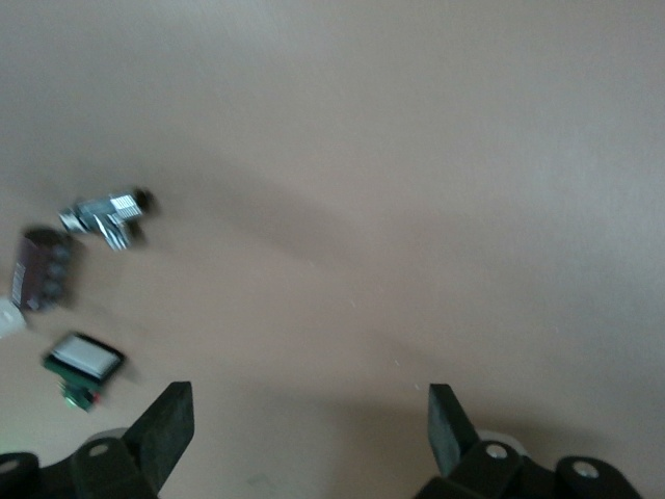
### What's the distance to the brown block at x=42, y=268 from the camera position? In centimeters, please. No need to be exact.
29

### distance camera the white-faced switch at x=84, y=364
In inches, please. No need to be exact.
12

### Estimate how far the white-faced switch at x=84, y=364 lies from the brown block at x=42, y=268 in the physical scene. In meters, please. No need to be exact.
0.08

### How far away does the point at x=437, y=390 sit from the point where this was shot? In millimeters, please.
143

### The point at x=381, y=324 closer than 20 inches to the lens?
yep

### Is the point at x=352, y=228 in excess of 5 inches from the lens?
yep

